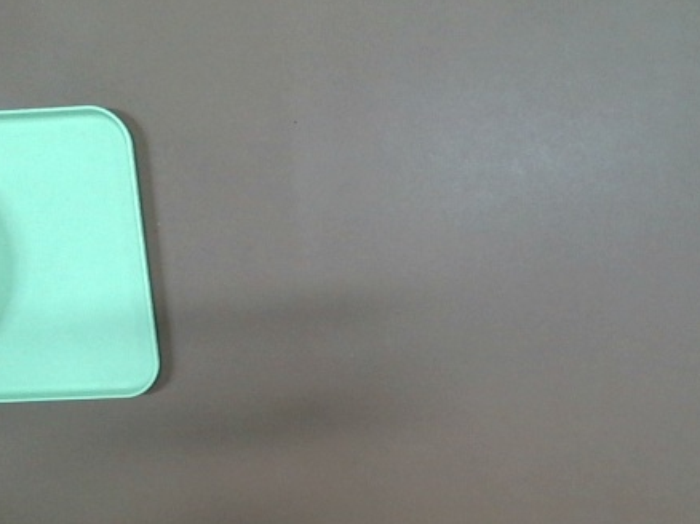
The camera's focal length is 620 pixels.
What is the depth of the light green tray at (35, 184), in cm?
57.7
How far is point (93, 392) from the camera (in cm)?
59.8
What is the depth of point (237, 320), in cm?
58.4
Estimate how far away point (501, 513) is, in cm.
61.8
